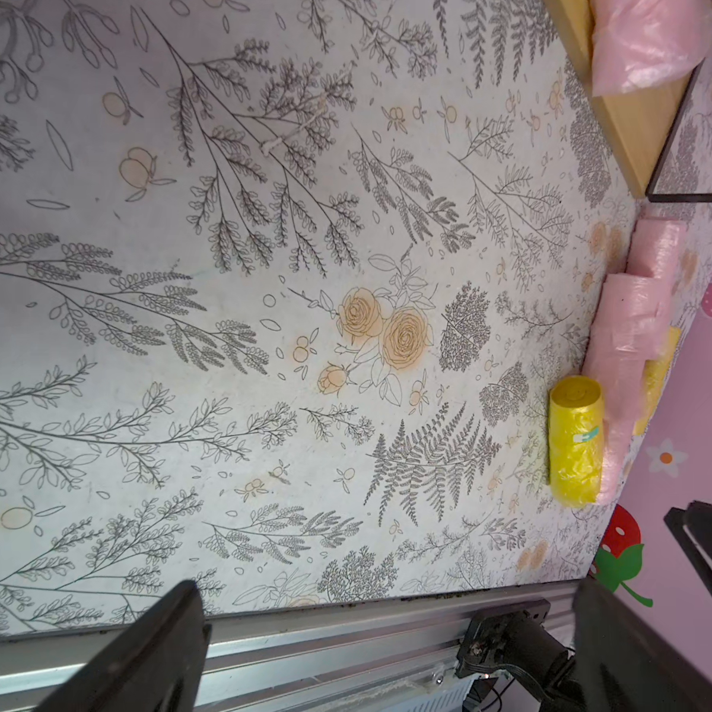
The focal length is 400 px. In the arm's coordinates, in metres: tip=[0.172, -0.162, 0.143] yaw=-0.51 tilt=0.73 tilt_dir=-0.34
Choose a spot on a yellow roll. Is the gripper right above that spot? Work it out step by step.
Yellow roll: pixel (574, 399)
Going straight down, the gripper lands at: (212, 406)
Error right in the picture: about 0.311 m
Error up in the picture: about -0.079 m
Picture right, in the arm's axes = (cos(yaw), sin(yaw)) = (cos(-0.51), sin(-0.51)) = (0.873, -0.488)
Picture up, in the arm's axes = (-sin(yaw), cos(yaw)) = (0.488, 0.873)
Move = error right * picture right + error up * picture up = 0.311 * (0.873, -0.488) + (-0.079) * (0.488, 0.873) = (0.233, -0.221) m
Target = tip + move = (0.172, -0.162) + (0.233, -0.221) = (0.405, -0.383) m
Distance to move = sqrt(0.233^2 + (-0.221)^2) = 0.321 m
Lined up (within 0.02 m)? 0.321 >= 0.02, so no
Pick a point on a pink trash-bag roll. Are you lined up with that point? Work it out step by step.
Pink trash-bag roll: pixel (653, 38)
Going straight down, the gripper lands at: (212, 406)
Error right in the picture: about 0.273 m
Error up in the picture: about 0.176 m
Picture right, in the arm's axes = (cos(yaw), sin(yaw)) = (cos(-0.51), sin(-0.51)) = (0.873, -0.488)
Picture up, in the arm's axes = (-sin(yaw), cos(yaw)) = (0.488, 0.873)
Move = error right * picture right + error up * picture up = 0.273 * (0.873, -0.488) + 0.176 * (0.488, 0.873) = (0.324, 0.020) m
Target = tip + move = (0.172, -0.162) + (0.324, 0.020) = (0.496, -0.142) m
Distance to move = sqrt(0.324^2 + 0.020^2) = 0.325 m
Lined up (within 0.02 m)? 0.325 >= 0.02, so no
